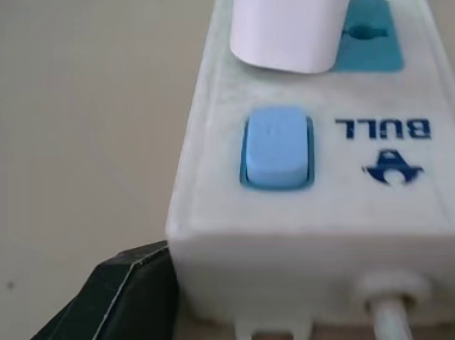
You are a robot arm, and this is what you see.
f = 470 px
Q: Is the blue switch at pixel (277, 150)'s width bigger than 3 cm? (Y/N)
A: N.
